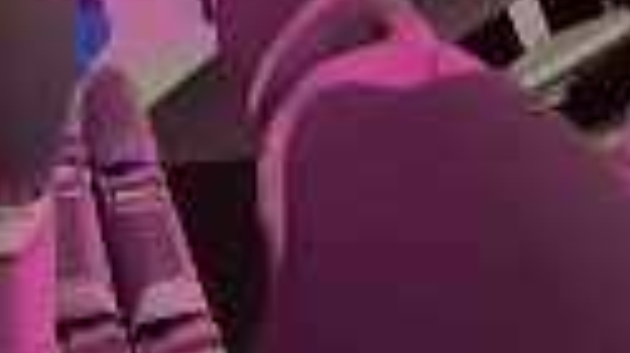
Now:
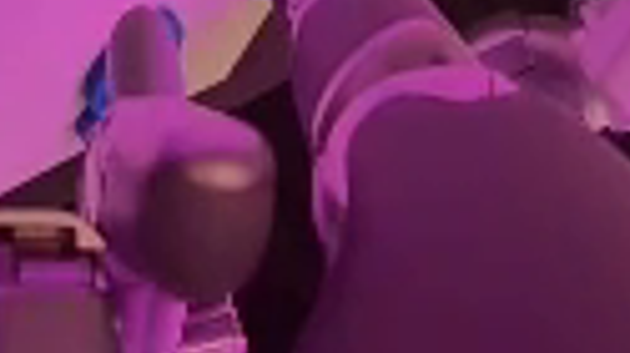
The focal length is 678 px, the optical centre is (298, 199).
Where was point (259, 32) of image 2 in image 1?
[171, 94]
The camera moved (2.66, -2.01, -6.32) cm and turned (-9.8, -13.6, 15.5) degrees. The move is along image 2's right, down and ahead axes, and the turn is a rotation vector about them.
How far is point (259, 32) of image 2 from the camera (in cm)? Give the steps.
Same point in image 1: (171, 94)
Lens distortion: too large to triangulate
Depth ≈ 50.1 cm
